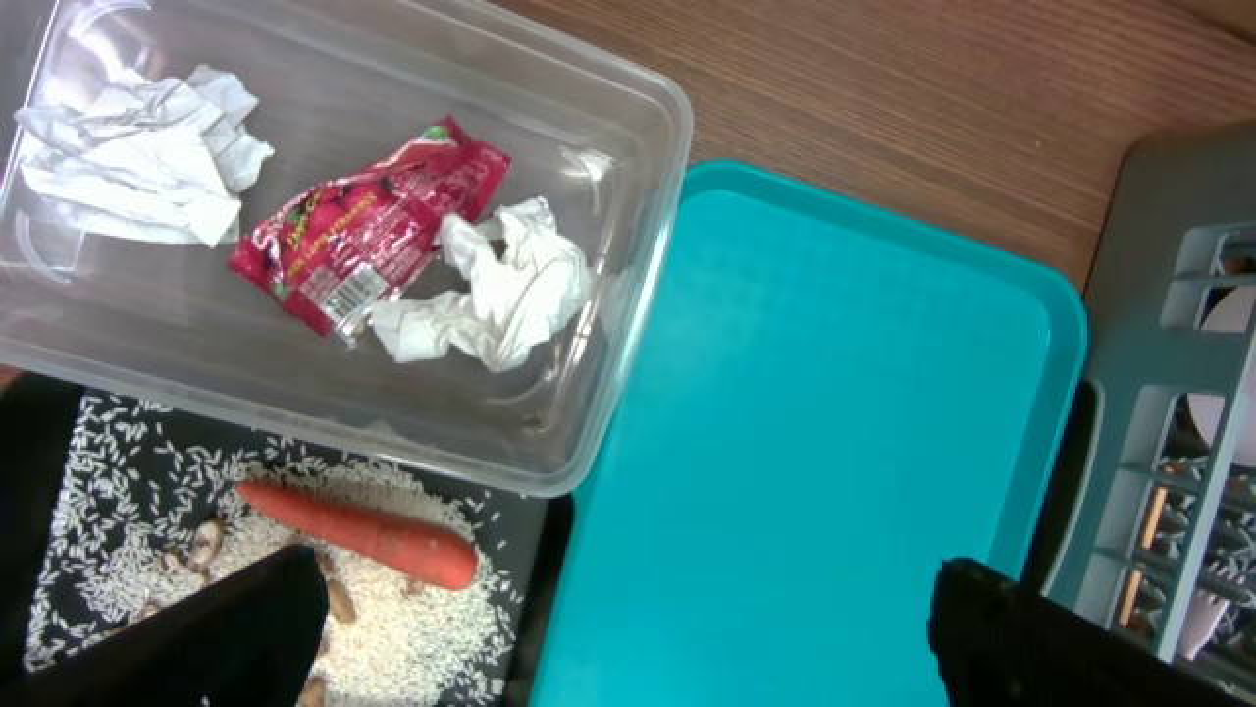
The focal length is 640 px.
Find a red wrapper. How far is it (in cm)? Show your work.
Position in the image: (342, 248)
Opposite edges: (281, 306), (463, 129)
Apparent size = √((463 − 281)² + (306 − 129)²) = 254 px
Actual size ≈ 12.4 cm
Depth = focal length × actual size ÷ apparent size = 640 × 12.4 ÷ 254 = 31.2 cm
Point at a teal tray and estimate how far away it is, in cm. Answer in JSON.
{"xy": [831, 442], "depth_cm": 40.1}
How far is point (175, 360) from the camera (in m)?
0.312
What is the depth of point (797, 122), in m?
0.385
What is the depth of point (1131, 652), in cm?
6.5
